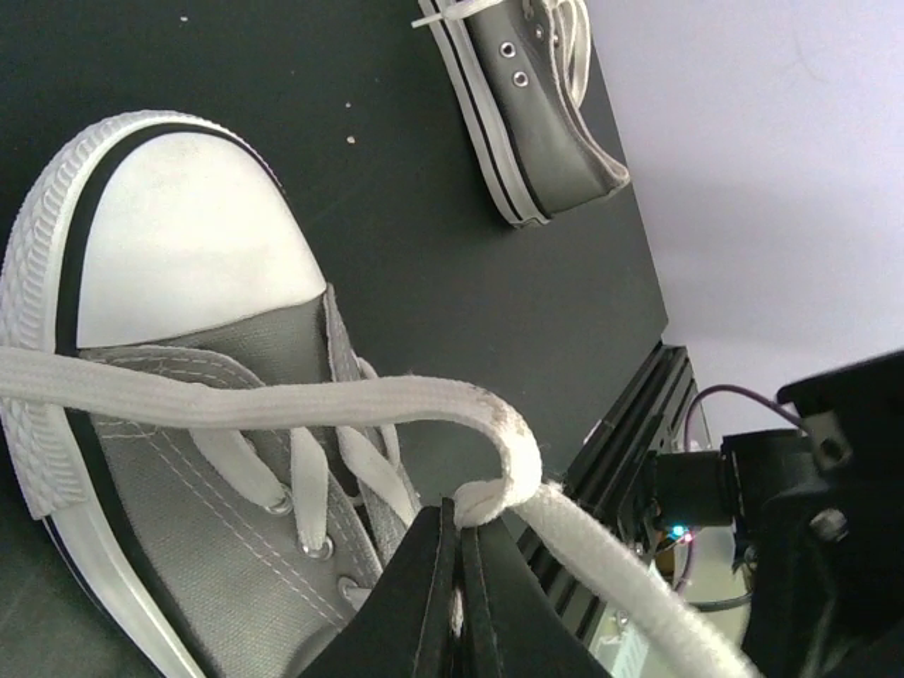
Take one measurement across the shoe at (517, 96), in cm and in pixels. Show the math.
Actual span ~ 8.9 cm
Opposite edges: (465, 119), (590, 66)
Span in the image = sqrt((590 - 465)**2 + (119 - 66)**2) = 136 px
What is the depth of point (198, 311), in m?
0.131
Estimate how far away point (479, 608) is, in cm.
6.0
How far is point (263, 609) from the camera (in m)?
0.139
